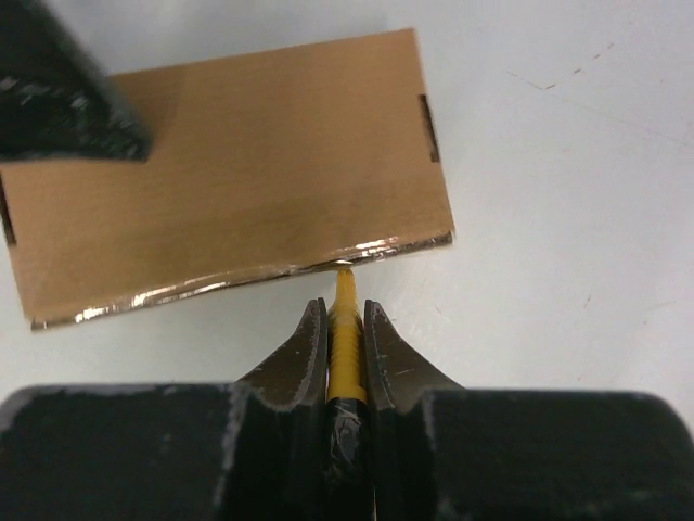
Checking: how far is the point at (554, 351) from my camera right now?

25.2 centimetres

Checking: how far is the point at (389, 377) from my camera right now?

8.2 centimetres

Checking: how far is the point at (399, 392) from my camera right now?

7.3 centimetres

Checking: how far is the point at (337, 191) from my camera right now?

18.3 centimetres

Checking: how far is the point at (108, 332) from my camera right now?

22.3 centimetres

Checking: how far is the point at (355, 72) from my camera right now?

18.4 centimetres

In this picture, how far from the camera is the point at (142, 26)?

22.5 centimetres

